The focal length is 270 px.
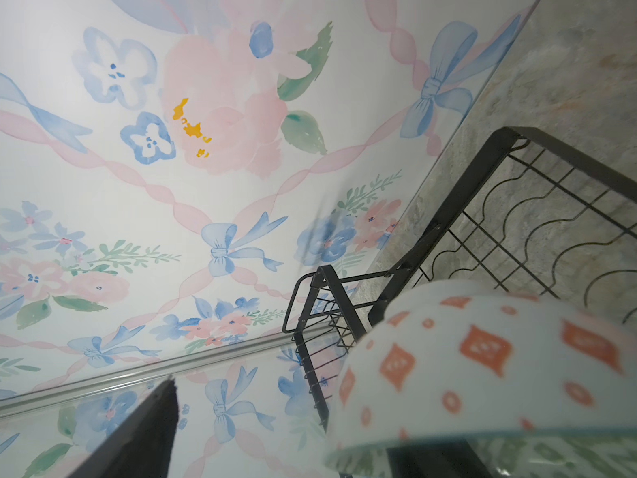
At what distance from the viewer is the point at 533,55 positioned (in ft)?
1.244

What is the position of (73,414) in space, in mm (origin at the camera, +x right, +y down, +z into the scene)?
(-588, 397, 570)

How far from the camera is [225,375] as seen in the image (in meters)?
0.736

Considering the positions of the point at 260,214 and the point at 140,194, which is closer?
the point at 140,194

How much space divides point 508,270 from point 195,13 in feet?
1.536

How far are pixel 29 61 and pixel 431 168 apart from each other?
0.571 meters

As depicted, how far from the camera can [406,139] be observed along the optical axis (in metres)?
0.468

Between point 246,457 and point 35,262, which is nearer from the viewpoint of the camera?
point 35,262

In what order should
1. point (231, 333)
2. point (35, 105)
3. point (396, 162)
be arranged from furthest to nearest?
point (231, 333)
point (396, 162)
point (35, 105)

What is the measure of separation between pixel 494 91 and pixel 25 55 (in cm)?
54.7

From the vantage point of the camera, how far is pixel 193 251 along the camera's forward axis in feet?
1.513

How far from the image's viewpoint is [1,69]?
210 millimetres

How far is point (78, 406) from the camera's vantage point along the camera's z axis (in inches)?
22.89

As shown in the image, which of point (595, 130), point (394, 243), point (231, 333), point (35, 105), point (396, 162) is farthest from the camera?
point (231, 333)

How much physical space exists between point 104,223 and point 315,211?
1.114ft

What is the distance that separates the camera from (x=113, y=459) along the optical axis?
5.5 cm

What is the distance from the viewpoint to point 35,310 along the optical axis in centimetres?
40.7

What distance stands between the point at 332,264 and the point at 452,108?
363 millimetres

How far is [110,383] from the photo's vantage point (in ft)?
2.021

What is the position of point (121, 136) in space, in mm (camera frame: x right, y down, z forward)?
(-231, -113, 290)

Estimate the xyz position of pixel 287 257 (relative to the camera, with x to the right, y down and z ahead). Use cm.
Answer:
(-7.2, 3.7, 57.6)

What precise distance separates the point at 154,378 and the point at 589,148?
90.8 cm

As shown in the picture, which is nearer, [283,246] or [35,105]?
[35,105]
